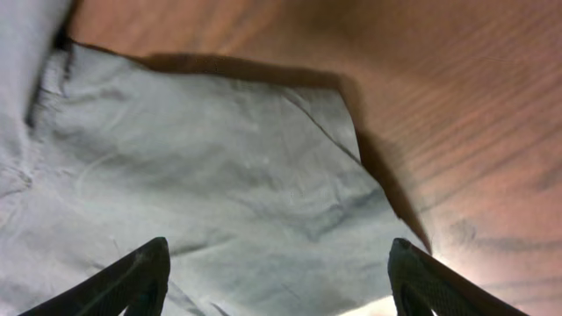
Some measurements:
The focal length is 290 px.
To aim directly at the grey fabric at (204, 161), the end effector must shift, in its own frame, down.
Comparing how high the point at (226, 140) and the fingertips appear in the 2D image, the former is higher.
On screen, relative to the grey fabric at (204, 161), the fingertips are lower.
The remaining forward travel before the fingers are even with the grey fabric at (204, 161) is 14 centimeters.
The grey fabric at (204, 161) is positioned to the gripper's left.
